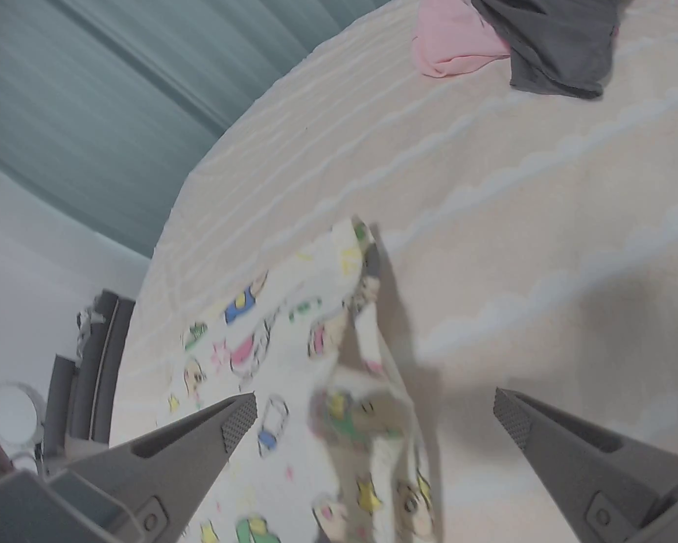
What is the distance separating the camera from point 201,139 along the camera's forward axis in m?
1.317

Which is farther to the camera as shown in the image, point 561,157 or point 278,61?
point 278,61

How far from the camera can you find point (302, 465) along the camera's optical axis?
10.5 cm

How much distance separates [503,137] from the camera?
145 millimetres

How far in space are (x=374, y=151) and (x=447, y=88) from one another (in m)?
0.103

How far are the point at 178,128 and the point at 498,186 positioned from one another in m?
1.694

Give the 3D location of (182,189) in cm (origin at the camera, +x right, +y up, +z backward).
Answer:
(-78.5, 39.9, -113.9)

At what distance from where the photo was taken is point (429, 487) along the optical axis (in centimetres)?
9.0

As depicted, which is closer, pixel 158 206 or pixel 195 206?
pixel 195 206

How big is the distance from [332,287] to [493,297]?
9.4 centimetres

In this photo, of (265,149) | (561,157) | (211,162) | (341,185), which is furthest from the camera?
(211,162)

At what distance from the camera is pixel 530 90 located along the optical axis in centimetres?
14.1

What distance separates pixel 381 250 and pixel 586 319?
0.129 metres

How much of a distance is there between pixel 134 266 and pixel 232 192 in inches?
85.98

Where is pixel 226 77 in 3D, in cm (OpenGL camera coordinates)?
(-60.5, 98.5, -106.6)

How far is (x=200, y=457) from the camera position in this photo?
58 mm

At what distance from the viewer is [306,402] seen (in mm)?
119

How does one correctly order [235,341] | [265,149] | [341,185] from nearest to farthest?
[235,341] → [341,185] → [265,149]

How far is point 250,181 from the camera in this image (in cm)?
43.5

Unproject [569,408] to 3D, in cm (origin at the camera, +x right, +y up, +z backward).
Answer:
(9.6, -5.9, -7.3)

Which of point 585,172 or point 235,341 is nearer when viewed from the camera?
point 585,172

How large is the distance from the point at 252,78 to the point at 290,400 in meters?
1.495

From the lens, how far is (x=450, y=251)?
0.142 m
